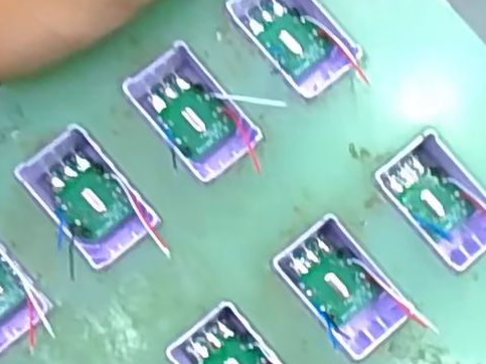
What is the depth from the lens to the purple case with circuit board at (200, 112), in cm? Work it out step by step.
Edges: (150, 64), (235, 163)
Physical span parallel to the image plane ≈ 3.2 cm
Apparent span = √((235 - 150)² + (163 - 64)²) = 130 px
Focal length ≈ 690 px
Distance from the camera = focal length × physical span / apparent span = 690 × 3.2 / 130 = 17.0 cm
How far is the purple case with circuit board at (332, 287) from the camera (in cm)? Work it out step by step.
Edges: (300, 236), (387, 338)
Physical span parallel to the image plane ≈ 3.3 cm
Apparent span = √((387 - 300)² + (338 - 236)²) = 134 px
Distance from the camera = focal length × physical span / apparent span = 690 × 3.3 / 134 = 17.0 cm
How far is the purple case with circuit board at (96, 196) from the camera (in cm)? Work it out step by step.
Edges: (45, 147), (131, 248)
Physical span parallel to the image plane ≈ 3.2 cm
Apparent span = √((131 - 45)² + (248 - 147)²) = 133 px
Distance from the camera = focal length × physical span / apparent span = 690 × 3.2 / 133 = 16.6 cm
